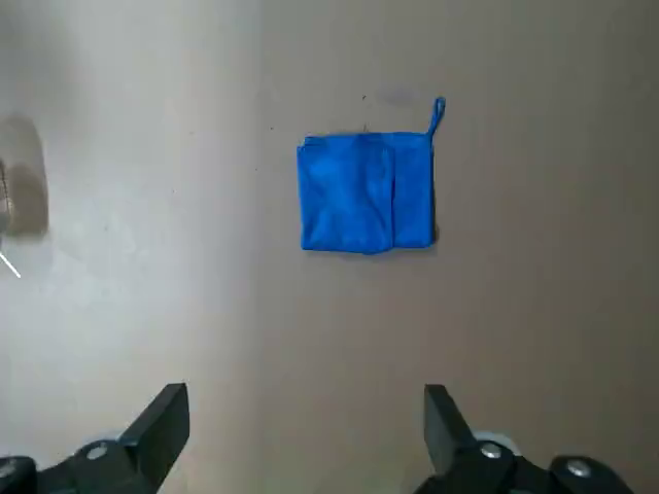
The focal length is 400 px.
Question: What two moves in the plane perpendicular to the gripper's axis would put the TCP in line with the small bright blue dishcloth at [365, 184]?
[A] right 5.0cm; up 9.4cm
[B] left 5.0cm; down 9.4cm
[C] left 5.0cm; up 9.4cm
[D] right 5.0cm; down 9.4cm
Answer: A

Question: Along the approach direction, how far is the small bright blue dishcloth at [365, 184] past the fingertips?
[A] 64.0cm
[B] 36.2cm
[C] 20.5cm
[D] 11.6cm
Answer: B

